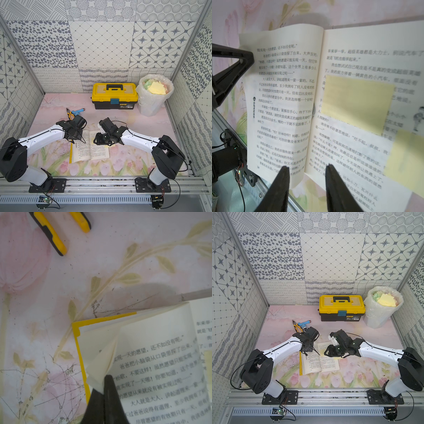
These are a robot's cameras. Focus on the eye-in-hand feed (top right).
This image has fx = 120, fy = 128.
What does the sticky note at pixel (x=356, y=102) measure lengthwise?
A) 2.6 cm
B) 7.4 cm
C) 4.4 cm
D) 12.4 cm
B)

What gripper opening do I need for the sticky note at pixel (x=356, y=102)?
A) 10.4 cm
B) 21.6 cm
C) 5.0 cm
C)

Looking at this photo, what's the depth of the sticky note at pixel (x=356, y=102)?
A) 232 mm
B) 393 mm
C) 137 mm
C)

